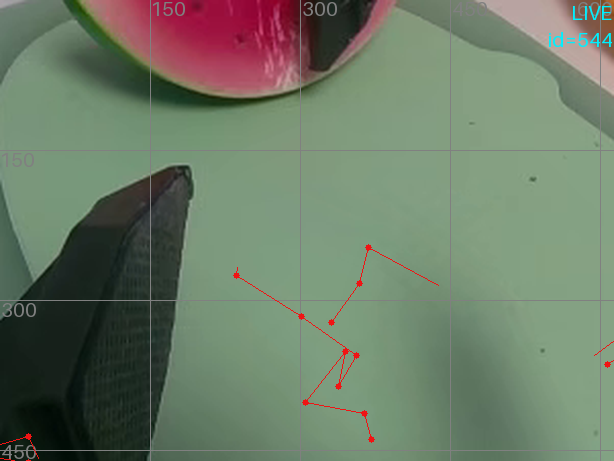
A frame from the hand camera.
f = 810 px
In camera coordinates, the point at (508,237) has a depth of 0.227 meters.
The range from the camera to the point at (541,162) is 0.253 meters.
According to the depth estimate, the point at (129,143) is 0.242 meters from the camera.
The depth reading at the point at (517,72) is 0.289 meters.
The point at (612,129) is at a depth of 0.270 meters.
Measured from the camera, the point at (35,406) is 0.081 meters away.
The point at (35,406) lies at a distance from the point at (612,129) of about 0.236 meters.
